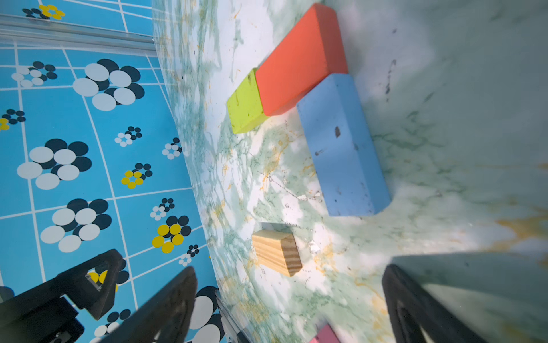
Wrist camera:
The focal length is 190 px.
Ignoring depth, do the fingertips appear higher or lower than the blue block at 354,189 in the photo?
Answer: lower
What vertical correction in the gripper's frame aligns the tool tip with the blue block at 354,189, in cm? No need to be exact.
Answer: 4 cm up
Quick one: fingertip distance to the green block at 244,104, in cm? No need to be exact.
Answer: approx 12 cm
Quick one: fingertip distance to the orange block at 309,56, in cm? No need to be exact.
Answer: approx 10 cm
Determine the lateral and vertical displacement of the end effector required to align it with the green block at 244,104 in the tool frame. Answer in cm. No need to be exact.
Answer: 3 cm left and 6 cm up
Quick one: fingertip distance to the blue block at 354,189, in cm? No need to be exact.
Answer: approx 5 cm
